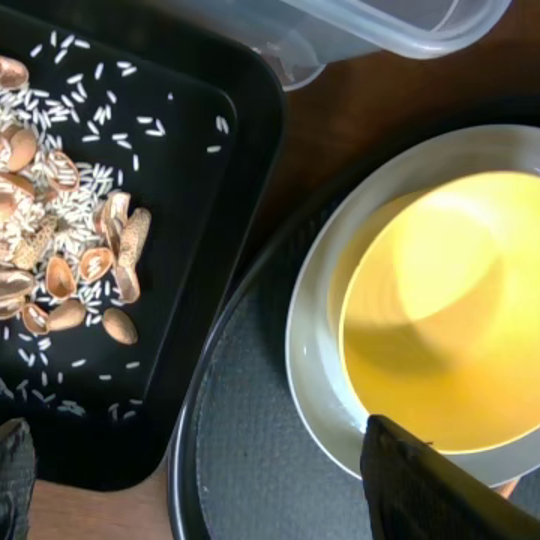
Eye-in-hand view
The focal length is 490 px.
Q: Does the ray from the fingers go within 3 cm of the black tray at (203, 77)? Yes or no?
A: No
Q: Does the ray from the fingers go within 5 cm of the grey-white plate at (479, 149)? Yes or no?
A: No
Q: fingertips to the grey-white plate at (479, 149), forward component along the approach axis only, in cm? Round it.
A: 15
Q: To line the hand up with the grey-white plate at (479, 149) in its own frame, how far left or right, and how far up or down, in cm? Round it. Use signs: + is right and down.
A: [12, -3]
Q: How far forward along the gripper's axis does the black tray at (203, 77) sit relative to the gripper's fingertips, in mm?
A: 149
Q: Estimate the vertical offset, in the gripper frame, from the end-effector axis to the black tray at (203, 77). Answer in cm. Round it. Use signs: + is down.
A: -6
